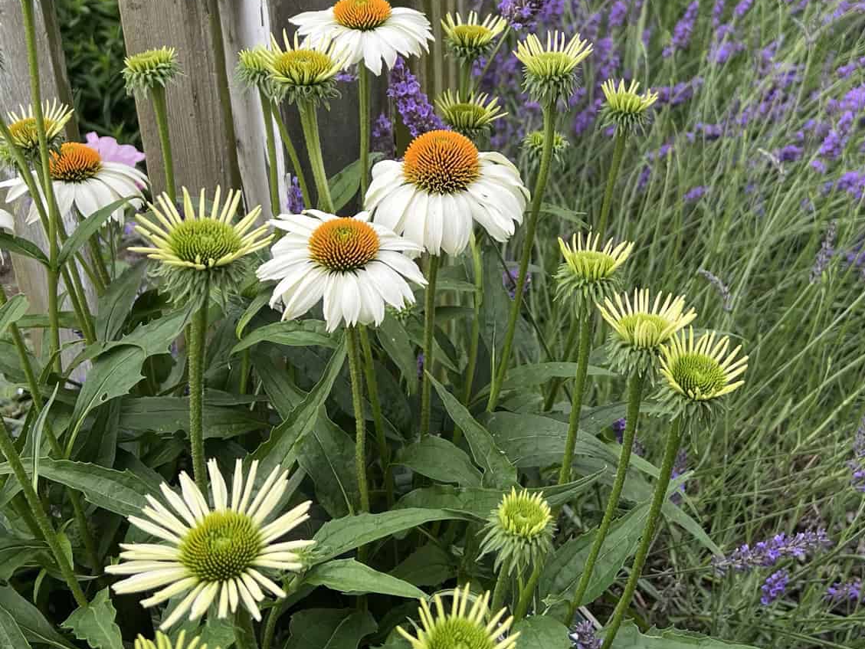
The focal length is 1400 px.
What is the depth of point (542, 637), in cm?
73.1
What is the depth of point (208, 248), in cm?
68.9
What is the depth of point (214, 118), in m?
1.112
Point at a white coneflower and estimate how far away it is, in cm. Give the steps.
Location: (214, 545)
Opposite edges: (113, 588), (309, 503)
Apparent size = sqrt((309 - 113)^2 + (588 - 503)^2) = 214 px
True size: about 9.3 cm
Distance = focal length * true size / apparent size = 1400 * 9.3 / 214 = 60.8 cm
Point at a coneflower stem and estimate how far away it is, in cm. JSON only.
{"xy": [43, 160], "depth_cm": 83.5}
